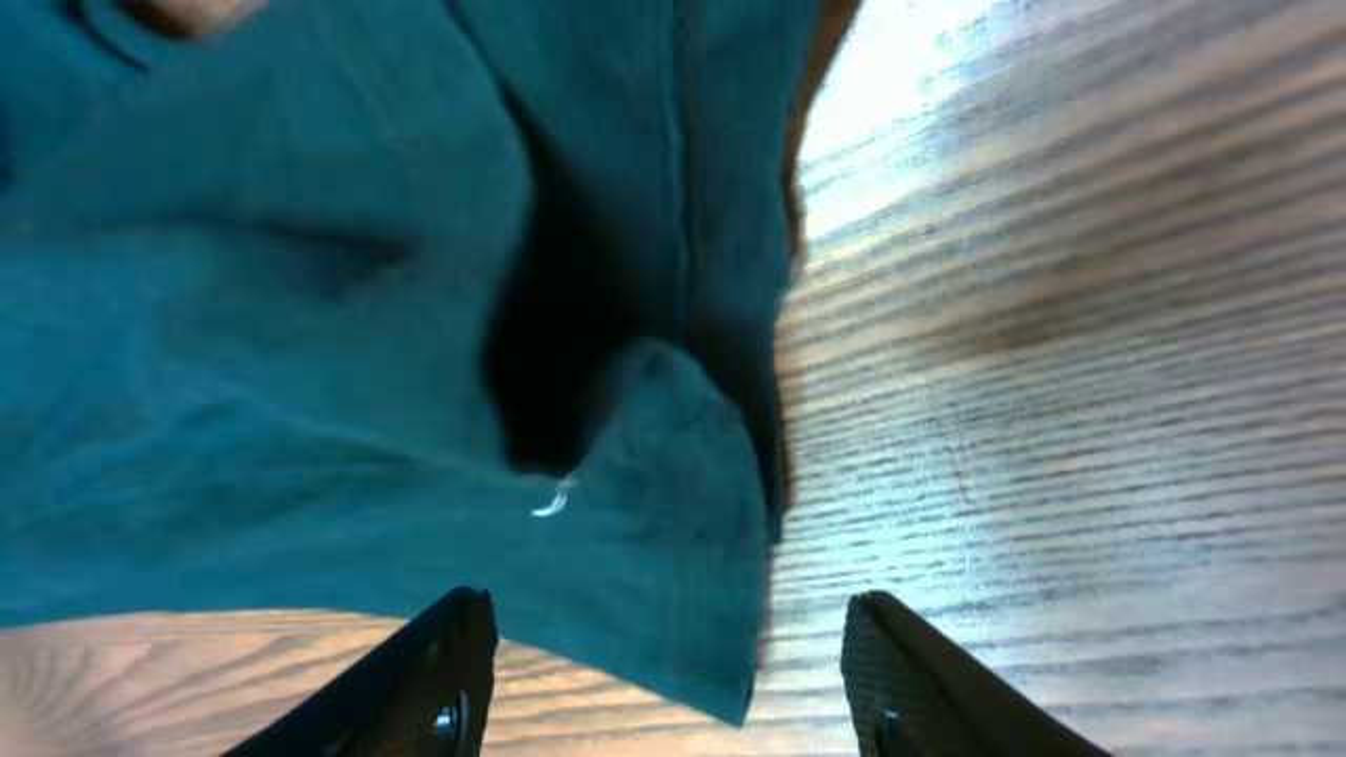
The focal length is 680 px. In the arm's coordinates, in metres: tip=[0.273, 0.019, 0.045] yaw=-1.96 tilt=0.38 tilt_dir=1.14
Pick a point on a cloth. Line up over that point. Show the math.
Cloth: at (394, 259)
Going straight down, the gripper lands at: (767, 446)
Error right in the image ≈ -0.085 m
Error up in the image ≈ 0.032 m
Image right, in the arm's axes = (cos(yaw), sin(yaw)) = (cos(-1.96), sin(-1.96)) = (-0.379, -0.925)
Image up, in the arm's axes = (-sin(yaw), cos(yaw)) = (0.925, -0.379)
Move = error right × image right + error up × image up = -0.085 × (-0.379, -0.925) + 0.032 × (0.925, -0.379) = (0.062, 0.066) m
Goal = tip + move = (0.273, 0.019) + (0.062, 0.066) = (0.335, 0.085) m
Length of the move = √(0.062² + 0.066²) = 0.091 m
Lined up already (within 0.02 m)? 0.091 ≥ 0.02, so no
